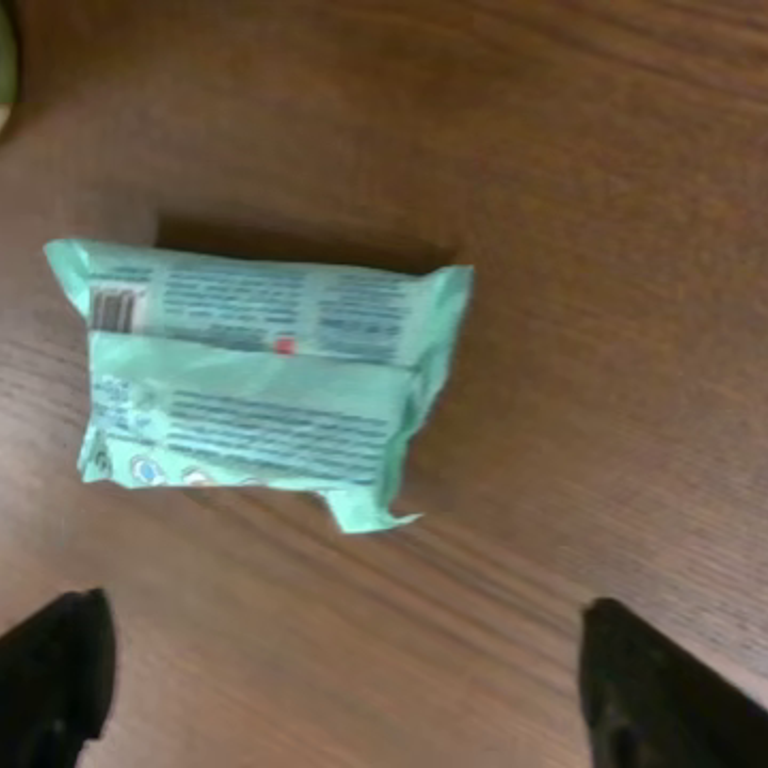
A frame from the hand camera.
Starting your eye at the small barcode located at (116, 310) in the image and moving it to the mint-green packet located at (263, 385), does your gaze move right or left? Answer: right
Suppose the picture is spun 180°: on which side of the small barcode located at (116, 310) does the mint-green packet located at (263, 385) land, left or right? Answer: left
